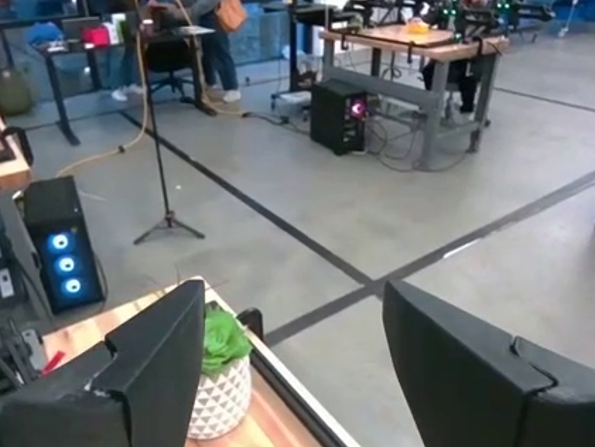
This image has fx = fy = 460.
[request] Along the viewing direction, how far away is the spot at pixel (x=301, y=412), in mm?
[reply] Close to 667 millimeters.
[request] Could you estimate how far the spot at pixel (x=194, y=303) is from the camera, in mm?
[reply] Its depth is about 91 millimeters.
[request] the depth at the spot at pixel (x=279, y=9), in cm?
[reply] I'd estimate 493.9 centimeters.
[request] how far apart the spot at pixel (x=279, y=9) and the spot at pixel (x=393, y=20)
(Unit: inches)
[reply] My estimate is 62.1 inches.
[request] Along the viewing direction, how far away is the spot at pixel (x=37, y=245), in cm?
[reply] Approximately 184.9 centimeters.
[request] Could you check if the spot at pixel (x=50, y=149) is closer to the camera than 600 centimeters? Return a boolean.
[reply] True
